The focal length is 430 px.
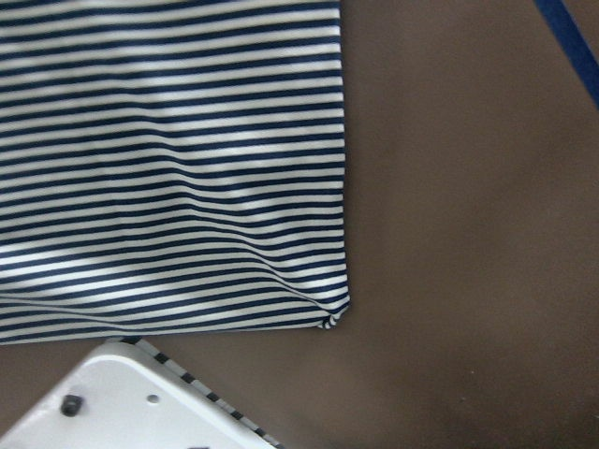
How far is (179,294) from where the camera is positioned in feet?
0.92

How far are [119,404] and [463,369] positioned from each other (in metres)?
0.24

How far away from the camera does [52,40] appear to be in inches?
9.14

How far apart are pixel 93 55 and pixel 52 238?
115mm

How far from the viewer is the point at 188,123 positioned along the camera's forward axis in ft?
0.80

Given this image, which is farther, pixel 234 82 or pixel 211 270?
pixel 211 270

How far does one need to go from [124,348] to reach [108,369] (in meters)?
0.02

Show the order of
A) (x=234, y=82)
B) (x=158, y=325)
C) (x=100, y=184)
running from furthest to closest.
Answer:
(x=158, y=325) > (x=100, y=184) > (x=234, y=82)

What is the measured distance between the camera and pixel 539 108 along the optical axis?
23.3cm

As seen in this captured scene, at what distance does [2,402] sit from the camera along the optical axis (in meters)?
0.31

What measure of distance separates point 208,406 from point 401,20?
0.28 metres

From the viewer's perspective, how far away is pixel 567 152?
0.24 metres

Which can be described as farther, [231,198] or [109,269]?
[109,269]

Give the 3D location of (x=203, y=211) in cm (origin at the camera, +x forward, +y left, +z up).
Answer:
(26.0, 5.8, 0.7)

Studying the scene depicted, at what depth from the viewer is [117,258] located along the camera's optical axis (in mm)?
275

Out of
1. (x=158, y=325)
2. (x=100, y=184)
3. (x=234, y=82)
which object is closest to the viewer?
(x=234, y=82)

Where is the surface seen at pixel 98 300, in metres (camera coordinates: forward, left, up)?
(0.283, 0.132, -0.051)

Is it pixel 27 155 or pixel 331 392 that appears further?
pixel 331 392

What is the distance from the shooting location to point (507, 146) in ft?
0.79

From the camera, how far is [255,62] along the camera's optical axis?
0.23m

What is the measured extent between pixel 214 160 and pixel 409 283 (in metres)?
0.14

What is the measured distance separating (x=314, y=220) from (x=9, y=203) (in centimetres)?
18.6

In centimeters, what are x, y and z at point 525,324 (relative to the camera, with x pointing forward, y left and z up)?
(27.3, -14.2, -6.4)
